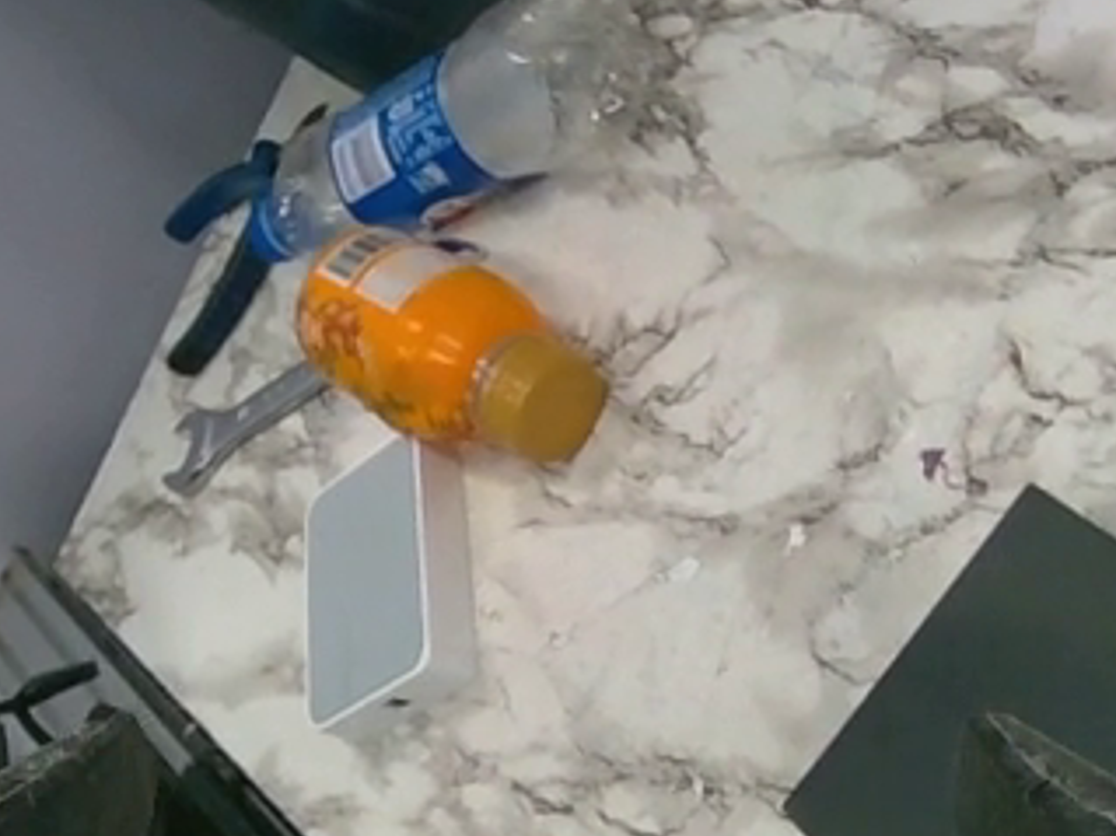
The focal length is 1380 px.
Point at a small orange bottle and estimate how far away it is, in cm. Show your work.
Position in the image: (414, 323)
Endpoints: (396, 424), (502, 280)
Apparent size = √((502 - 396)² + (424 - 280)²) = 179 px
Actual size ≈ 6.3 cm
Distance from the camera = focal length × actual size / apparent size = 1380 × 6.3 / 179 = 48.6 cm
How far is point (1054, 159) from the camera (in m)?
0.373
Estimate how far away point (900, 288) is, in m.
0.398
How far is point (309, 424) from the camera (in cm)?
61.1
